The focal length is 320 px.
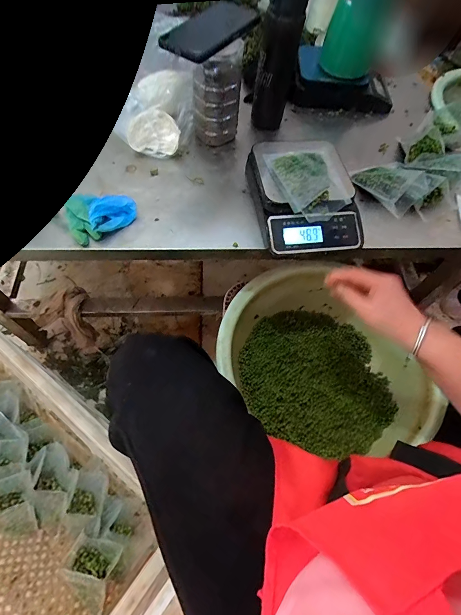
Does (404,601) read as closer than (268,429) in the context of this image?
Yes

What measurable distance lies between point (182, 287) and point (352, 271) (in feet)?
2.150

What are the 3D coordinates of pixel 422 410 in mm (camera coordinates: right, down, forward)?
(318, 171, 532)

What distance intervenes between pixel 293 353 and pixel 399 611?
0.492 metres

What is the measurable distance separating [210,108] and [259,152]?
12.8 centimetres

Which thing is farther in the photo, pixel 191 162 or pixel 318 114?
pixel 318 114

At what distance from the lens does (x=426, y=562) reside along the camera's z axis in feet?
0.567

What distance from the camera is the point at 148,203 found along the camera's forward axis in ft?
1.740

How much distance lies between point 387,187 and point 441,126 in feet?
0.742

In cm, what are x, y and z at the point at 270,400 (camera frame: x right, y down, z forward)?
(7.4, 17.1, 58.9)

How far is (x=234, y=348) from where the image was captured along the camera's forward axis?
64.3cm

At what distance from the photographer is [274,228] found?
1.600 ft

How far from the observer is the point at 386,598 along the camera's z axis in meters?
0.164

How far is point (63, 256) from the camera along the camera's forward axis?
0.491 m

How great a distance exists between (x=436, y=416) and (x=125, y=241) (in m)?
0.551

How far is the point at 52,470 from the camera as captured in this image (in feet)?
1.570

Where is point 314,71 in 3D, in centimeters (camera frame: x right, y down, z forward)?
(17.5, -49.2, 67.1)

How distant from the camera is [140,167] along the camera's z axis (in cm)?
57.5

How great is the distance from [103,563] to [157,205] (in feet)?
1.724

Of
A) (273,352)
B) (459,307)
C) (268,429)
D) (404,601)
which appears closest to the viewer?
(404,601)

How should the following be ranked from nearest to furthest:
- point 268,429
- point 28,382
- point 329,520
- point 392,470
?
1. point 329,520
2. point 392,470
3. point 28,382
4. point 268,429

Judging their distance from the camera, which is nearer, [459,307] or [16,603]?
[16,603]

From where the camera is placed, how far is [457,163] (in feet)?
1.709
